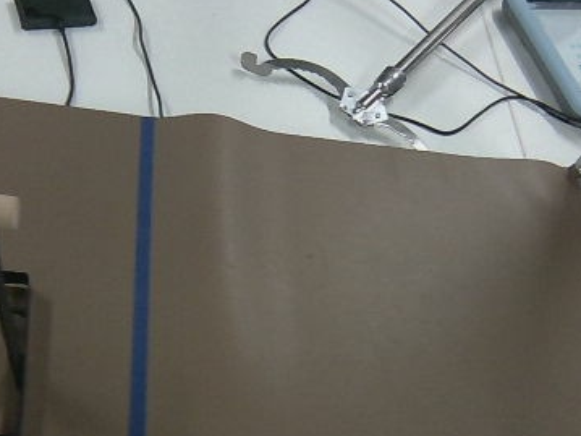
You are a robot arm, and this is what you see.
How far into the scene is point 567,281, counting from the camera?
59.0 centimetres

I'm trying to figure out if point 245,218 or point 453,46 is closer to the camera. Which?
point 245,218

Point 240,12 is it farther from camera than point 209,187? Answer yes or no.
yes

how far away is point 473,221 from the camera in this shot
60.3 centimetres

What distance separates point 455,240 from the camera?
58.7 centimetres

Find the distance between point 567,281 and point 245,218.
25.7 centimetres

Could you work out the distance between point 473,221 and point 240,12?
39.1 centimetres

